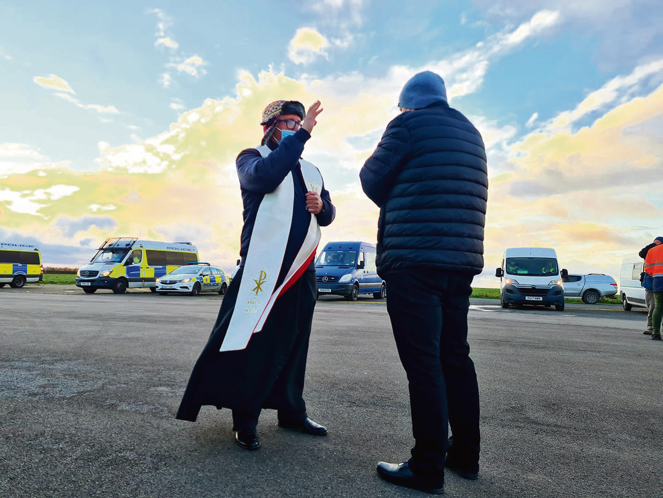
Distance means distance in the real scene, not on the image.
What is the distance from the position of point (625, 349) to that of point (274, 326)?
6.28m

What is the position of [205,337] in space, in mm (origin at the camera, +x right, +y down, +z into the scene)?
(-1734, 1220, 7035)

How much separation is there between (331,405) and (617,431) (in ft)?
6.02

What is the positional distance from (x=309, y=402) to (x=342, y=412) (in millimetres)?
321

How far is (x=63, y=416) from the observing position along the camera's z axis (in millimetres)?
3092

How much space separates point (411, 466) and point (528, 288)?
53.1 ft

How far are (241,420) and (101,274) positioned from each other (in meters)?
22.0

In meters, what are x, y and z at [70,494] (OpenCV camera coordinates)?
(-1.05, 0.99, 2.05)

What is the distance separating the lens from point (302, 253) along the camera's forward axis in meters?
2.85

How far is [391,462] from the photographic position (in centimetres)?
252

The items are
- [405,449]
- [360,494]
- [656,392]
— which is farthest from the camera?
[656,392]

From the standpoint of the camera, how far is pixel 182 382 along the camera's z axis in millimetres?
4094

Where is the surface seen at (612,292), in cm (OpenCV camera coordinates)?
(1324, 203, 2402)

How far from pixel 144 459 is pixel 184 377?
73.7 inches

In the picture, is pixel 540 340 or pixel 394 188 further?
pixel 540 340

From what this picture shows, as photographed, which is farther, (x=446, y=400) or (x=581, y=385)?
(x=581, y=385)

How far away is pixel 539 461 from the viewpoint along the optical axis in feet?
8.68

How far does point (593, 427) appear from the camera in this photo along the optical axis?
10.8 feet

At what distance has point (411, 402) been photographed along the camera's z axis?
91.1 inches

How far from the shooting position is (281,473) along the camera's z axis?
2.32 meters

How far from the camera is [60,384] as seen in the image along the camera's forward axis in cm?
391

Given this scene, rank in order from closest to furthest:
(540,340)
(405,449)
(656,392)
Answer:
(405,449) < (656,392) < (540,340)

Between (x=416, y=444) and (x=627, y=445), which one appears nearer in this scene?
(x=416, y=444)
